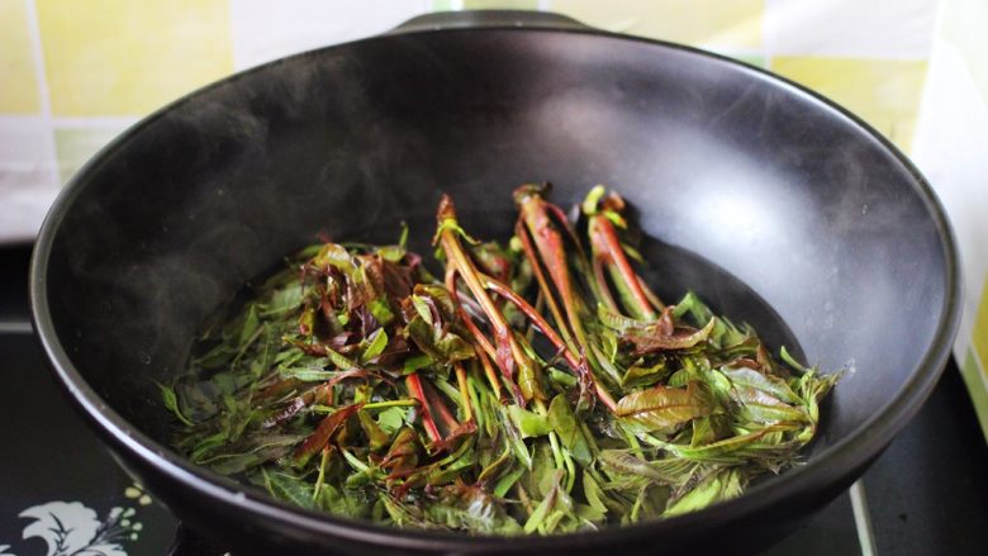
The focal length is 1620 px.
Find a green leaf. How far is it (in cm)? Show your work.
Position in the image: (664, 407)
Edges: (616, 413), (711, 402)
Size in the image = sqrt((711 - 616)**2 + (413 - 402)**2) = 96 px
Physical size ~ 3.3 cm
Depth = focal length * physical size / size in the image = 1620 * 3.3 / 96 = 55.7 cm
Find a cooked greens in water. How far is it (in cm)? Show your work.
Position in the image: (492, 383)
Edges: (162, 388), (826, 393)
Size in the image = sqrt((826 - 162)**2 + (393 - 388)**2) = 664 px
Physical size ~ 24.0 cm
Depth = focal length * physical size / size in the image = 1620 * 24.0 / 664 = 58.6 cm
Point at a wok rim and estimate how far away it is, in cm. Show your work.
Position in the image: (390, 537)
Edges: (48, 360), (941, 366)
Size in the image = sqrt((941 - 48)**2 + (366 - 360)**2) = 893 px
Physical size ~ 26.2 cm
Depth = focal length * physical size / size in the image = 1620 * 26.2 / 893 = 47.5 cm
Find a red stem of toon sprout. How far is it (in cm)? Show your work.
Position in the image: (620, 261)
Edges: (594, 215), (652, 319)
Size in the image = sqrt((652 - 594)**2 + (319 - 215)**2) = 119 px
Physical size ~ 4.8 cm
Depth = focal length * physical size / size in the image = 1620 * 4.8 / 119 = 65.3 cm
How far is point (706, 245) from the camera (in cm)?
67.2
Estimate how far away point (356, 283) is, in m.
0.608
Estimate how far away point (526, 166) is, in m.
0.697
